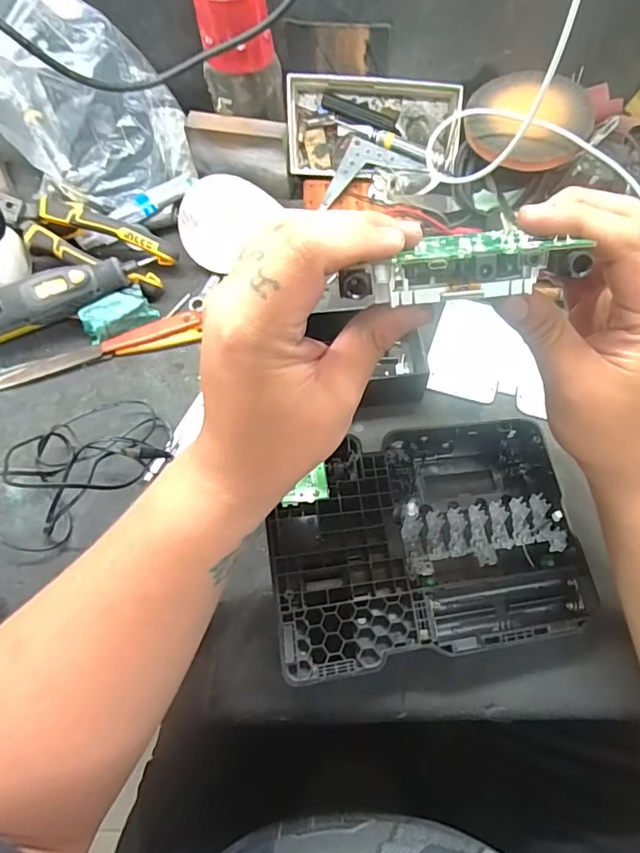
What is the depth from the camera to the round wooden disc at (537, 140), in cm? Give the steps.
Edges: (464, 121), (595, 121)
Real size across the line of sight ≈ 13.2 cm
Apparent size = 595 - 464 = 131 px
Focal length ≈ 500 px
Distance = focal length * real size / apparent size = 500 * 13.2 / 131 = 50.4 cm
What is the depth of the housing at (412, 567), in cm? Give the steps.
Edges: (271, 576), (566, 517)
Real size across the line of sight ≈ 21.4 cm
Apparent size = sqrt((566 - 271)^2 + (576 - 517)^2) = 301 px
Distance = focal length * real size / apparent size = 500 * 21.4 / 301 = 35.5 cm
